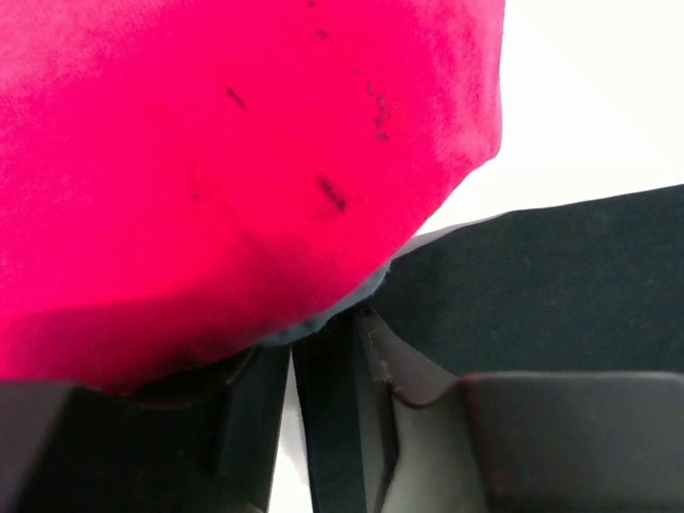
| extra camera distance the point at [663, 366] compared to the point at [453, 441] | 13.7cm |
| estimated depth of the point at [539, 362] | 16.6cm |
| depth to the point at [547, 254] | 16.2cm |
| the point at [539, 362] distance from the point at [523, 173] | 7.5cm |
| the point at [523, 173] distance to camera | 15.5cm |
